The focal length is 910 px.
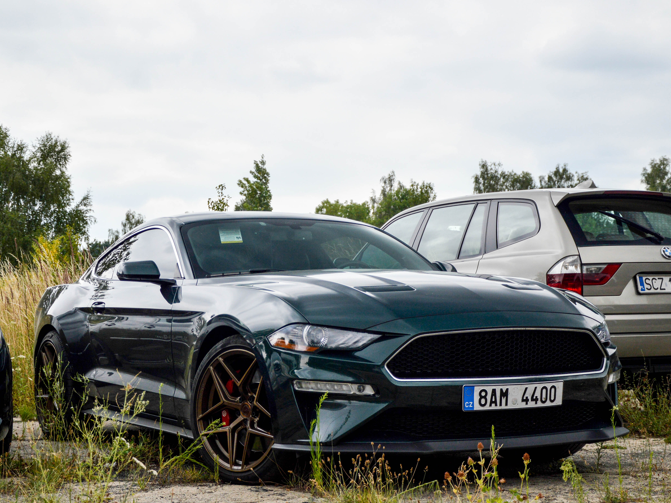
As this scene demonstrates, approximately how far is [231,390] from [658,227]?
12.5ft

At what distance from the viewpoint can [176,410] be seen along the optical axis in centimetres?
521

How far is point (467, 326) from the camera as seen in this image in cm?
439

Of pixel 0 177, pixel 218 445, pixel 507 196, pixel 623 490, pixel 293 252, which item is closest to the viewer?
pixel 623 490

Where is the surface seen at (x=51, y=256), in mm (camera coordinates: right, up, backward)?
(-4466, -79, -14251)

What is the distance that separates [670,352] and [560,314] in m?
2.35

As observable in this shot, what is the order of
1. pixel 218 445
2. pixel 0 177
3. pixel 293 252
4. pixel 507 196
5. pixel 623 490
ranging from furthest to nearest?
pixel 0 177 > pixel 507 196 > pixel 293 252 > pixel 218 445 > pixel 623 490

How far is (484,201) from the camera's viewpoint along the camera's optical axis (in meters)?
7.88

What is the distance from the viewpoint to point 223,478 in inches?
189

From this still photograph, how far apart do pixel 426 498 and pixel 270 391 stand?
0.90 meters

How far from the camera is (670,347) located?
667 cm

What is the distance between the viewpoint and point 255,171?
2860 cm

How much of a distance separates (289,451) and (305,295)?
78cm

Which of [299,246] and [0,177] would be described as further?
[0,177]

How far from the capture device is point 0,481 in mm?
4722

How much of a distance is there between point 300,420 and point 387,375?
0.48 m

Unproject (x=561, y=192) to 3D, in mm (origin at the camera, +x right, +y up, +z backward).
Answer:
(1736, 455, -7052)

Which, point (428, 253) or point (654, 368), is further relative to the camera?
point (428, 253)

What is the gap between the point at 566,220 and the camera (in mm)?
6875

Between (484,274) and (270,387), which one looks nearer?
(270,387)

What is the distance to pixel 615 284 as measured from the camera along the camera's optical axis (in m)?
6.60

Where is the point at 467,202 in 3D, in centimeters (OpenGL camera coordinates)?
(116, 43, -804)

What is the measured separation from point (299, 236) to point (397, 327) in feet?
5.82
